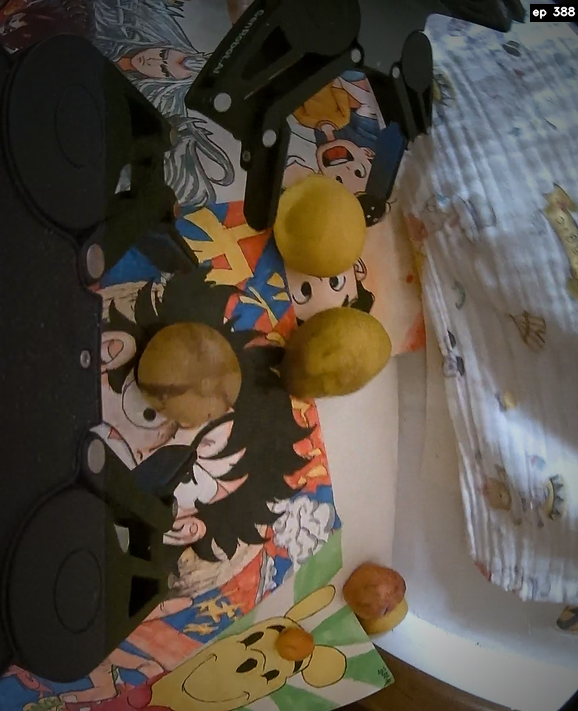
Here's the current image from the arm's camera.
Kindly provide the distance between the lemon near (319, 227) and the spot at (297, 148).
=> 91 mm
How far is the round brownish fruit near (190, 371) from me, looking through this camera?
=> 137 mm
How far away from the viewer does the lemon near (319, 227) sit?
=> 166 mm
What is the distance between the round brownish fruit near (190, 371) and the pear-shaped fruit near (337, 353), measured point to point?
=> 82 mm
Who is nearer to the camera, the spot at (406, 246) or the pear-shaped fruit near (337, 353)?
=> the pear-shaped fruit near (337, 353)
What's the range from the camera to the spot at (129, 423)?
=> 160 mm
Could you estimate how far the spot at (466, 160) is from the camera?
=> 167 mm
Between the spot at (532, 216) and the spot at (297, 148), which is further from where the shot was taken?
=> the spot at (297, 148)
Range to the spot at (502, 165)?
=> 147 mm
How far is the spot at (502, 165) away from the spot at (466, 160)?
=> 28 mm
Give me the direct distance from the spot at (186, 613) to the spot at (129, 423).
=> 138 mm
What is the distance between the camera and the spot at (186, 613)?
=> 169 mm
